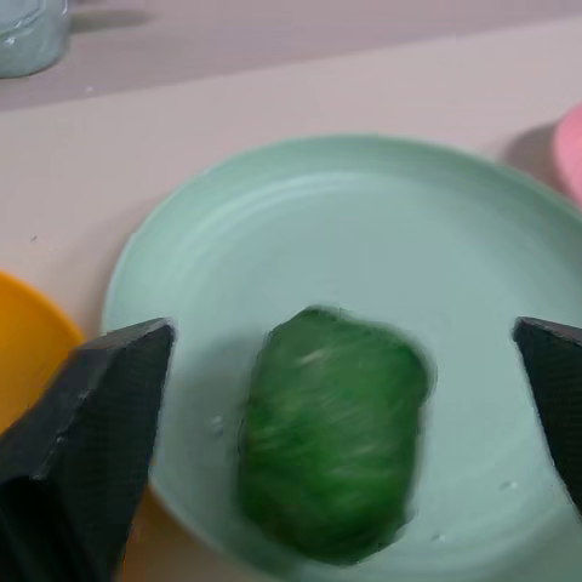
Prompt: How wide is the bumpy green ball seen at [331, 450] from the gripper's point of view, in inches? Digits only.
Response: 1.6

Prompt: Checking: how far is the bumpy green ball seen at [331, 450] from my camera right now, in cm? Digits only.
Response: 10.2

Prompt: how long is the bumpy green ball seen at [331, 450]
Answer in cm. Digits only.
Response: 5.9

